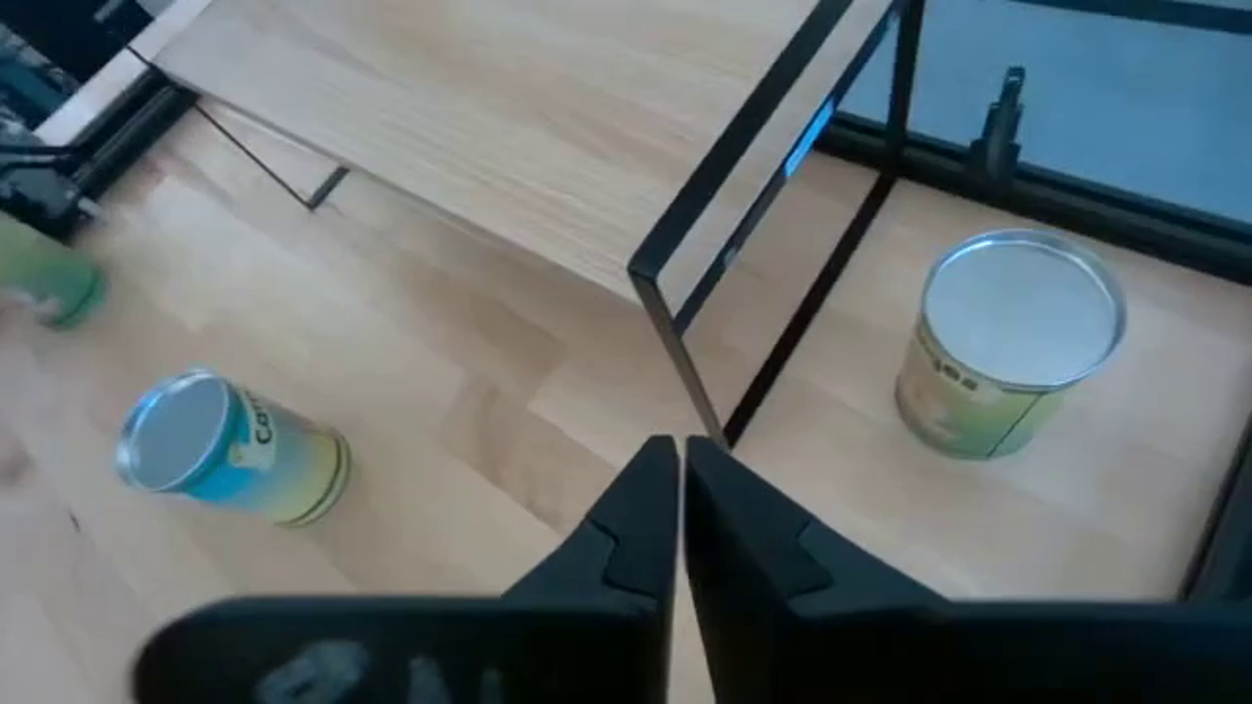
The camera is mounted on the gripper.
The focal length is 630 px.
What distance is the central yellow-green silver-topped can at pixel (231, 454) from the camera at (cm)? Answer in JSON.

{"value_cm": 32.4}

What's the minimum gripper opening that fits around the central yellow-green silver-topped can at pixel (231, 454) (cm)? Answer in JSON.

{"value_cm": 6.1}

